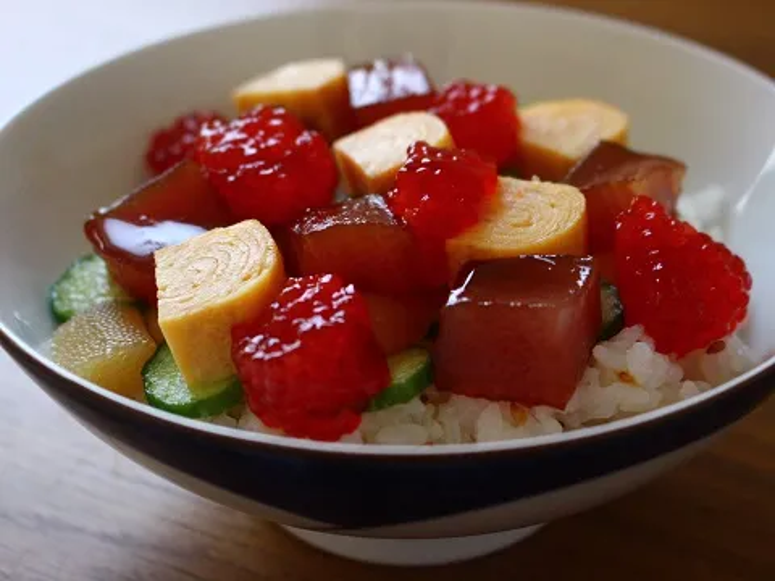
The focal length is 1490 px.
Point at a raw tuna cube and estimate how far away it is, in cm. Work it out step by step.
Position in the image: (519, 330)
Endpoints: (436, 381), (598, 281)
Span in the image = sqrt((598 - 436)**2 + (381 - 281)**2) = 190 px
True span ~ 3.4 cm
Depth = focal length * true span / span in the image = 1490 * 3.4 / 190 = 26.7 cm
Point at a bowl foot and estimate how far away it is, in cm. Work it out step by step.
Position in the image: (410, 547)
Endpoints: (288, 531), (540, 525)
Span in the image = sqrt((540 - 288)**2 + (531 - 525)**2) = 252 px
True span ~ 4.9 cm
Depth = focal length * true span / span in the image = 1490 * 4.9 / 252 = 29.0 cm
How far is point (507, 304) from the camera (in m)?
0.264
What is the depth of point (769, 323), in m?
0.301
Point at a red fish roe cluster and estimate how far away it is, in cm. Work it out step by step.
Position in the image: (310, 359)
Endpoints: (301, 436), (322, 275)
Span in the image = sqrt((322 - 301)**2 + (436 - 275)**2) = 162 px
True span ~ 2.9 cm
Depth = focal length * true span / span in the image = 1490 * 2.9 / 162 = 26.7 cm
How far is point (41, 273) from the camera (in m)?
0.330
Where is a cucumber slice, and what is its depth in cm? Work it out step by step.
Position in the image: (181, 392)
Endpoints: (142, 373), (233, 405)
Span in the image = sqrt((233 - 142)**2 + (405 - 373)**2) = 96 px
True span ~ 1.8 cm
Depth = focal length * true span / span in the image = 1490 * 1.8 / 96 = 27.9 cm
